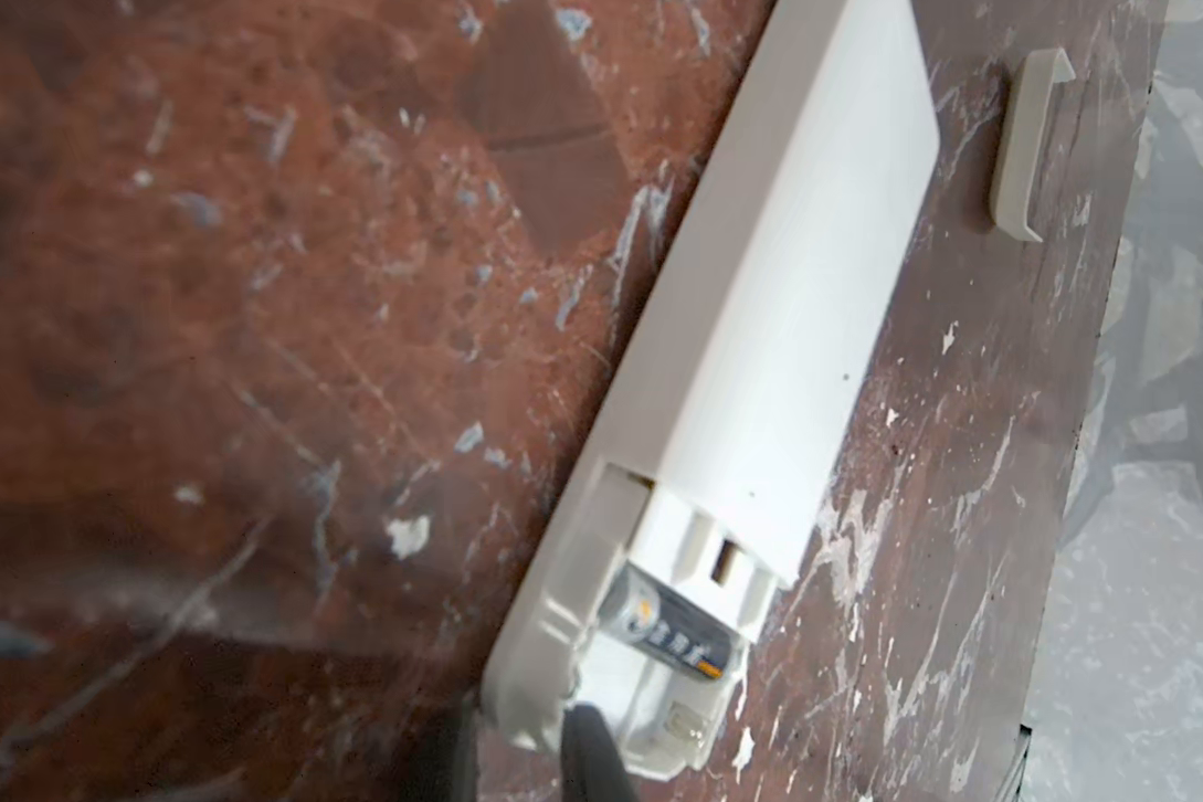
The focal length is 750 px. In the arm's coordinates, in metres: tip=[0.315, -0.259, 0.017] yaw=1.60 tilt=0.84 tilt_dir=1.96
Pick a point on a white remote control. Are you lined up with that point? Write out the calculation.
White remote control: pixel (759, 355)
Spot straight below the gripper: (508, 752)
Error right in the image ≈ 0.039 m
Error up in the image ≈ 0.043 m
Image right, in the arm's axes = (cos(yaw), sin(yaw)) = (cos(1.60), sin(1.60)) = (-0.029, 1.000)
Image up, in the arm's axes = (-sin(yaw), cos(yaw)) = (-1.000, -0.029)
Move = error right × image right + error up × image up = 0.039 × (-0.029, 1.000) + 0.043 × (-1.000, -0.029) = (-0.044, 0.038) m
Goal = tip + move = (0.315, -0.259) + (-0.044, 0.038) = (0.271, -0.221) m
Length of the move = √((-0.044)² + 0.038²) = 0.058 m
Lined up (within 0.02 m)? 0.058 ≥ 0.02, so no
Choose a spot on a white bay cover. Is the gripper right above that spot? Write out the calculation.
White bay cover: pixel (1030, 143)
Spot straight below the gripper: (508, 752)
Error right in the image ≈ 0.233 m
Error up in the image ≈ 0.074 m
Image right, in the arm's axes = (cos(yaw), sin(yaw)) = (cos(1.60), sin(1.60)) = (-0.029, 1.000)
Image up, in the arm's axes = (-sin(yaw), cos(yaw)) = (-1.000, -0.029)
Move = error right × image right + error up × image up = 0.233 × (-0.029, 1.000) + 0.074 × (-1.000, -0.029) = (-0.081, 0.231) m
Goal = tip + move = (0.315, -0.259) + (-0.081, 0.231) = (0.234, -0.028) m
Length of the move = √((-0.081)² + 0.231²) = 0.245 m
Lined up (within 0.02 m)? 0.245 ≥ 0.02, so no
